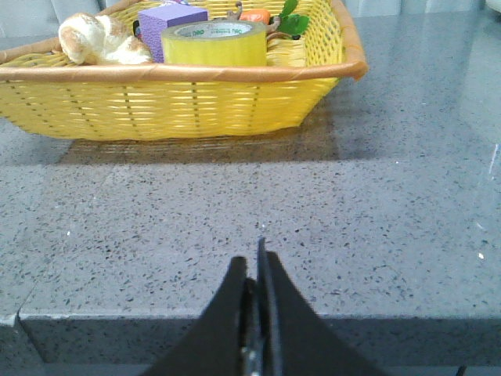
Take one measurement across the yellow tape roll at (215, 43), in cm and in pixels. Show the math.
Physical size ~ 10.3 cm
Edges: (162, 43), (265, 43)
Size in the image = 265 - 162 = 103 px
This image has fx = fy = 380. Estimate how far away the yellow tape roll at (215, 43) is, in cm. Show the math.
Depth = focal length * physical size / size in the image = 380 * 10.3 / 103 = 38.0 cm
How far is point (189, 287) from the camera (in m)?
0.19
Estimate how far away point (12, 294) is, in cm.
19.4
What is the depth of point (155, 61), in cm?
46.6
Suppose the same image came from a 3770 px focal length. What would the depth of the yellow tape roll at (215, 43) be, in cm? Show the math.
Depth = focal length * physical size / size in the image = 3770 * 10.3 / 103 = 377.0 cm
